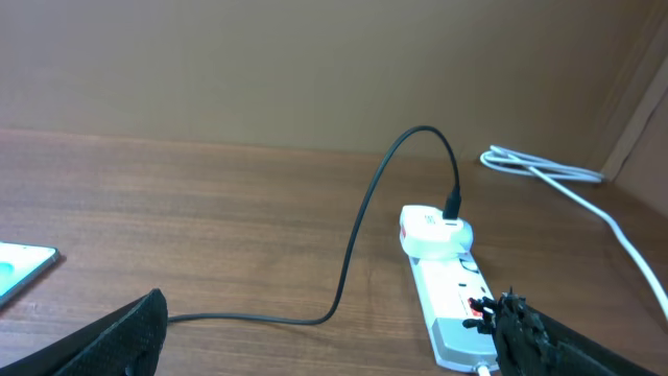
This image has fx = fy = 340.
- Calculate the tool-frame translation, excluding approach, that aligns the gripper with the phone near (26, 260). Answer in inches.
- 11.2 inches to the left, 4.8 inches down
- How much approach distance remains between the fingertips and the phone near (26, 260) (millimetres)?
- ~182 millimetres
